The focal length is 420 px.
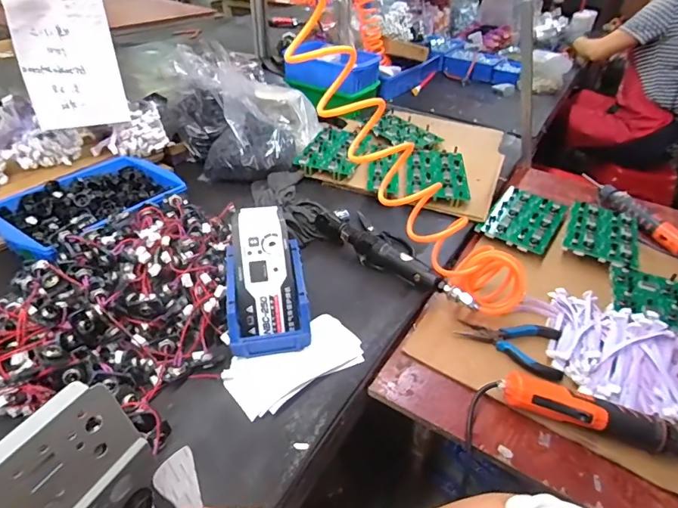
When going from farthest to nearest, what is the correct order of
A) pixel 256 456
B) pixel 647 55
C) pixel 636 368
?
pixel 647 55, pixel 636 368, pixel 256 456

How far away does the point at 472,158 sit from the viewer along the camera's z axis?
103.5 cm

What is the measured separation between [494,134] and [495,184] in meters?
0.362

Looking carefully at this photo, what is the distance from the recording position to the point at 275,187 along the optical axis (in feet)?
2.898

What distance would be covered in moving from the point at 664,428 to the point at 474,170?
661 mm

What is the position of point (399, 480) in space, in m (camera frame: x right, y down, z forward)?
(0.161, 0.591, 1.098)

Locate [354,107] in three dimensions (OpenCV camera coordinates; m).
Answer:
(0.023, -0.206, 0.594)

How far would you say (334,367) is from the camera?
1.788 ft

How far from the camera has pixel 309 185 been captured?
0.913 metres

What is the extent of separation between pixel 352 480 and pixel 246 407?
75.1cm

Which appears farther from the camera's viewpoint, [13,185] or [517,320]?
[13,185]

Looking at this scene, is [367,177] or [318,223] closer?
[318,223]

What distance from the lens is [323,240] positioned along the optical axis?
0.764 m

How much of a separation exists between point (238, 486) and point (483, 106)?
4.626ft

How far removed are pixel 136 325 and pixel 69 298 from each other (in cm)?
8.0

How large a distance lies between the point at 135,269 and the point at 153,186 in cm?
25.0

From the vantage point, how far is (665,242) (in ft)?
2.828

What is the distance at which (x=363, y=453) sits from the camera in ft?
3.696

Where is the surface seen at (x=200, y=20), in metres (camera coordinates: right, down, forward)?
(-0.720, -1.227, 2.279)

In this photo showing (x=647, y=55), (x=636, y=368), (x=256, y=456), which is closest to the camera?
(x=256, y=456)

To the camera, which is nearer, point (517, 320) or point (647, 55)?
point (517, 320)

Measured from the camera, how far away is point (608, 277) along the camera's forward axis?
0.746 meters

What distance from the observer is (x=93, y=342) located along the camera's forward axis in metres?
0.529
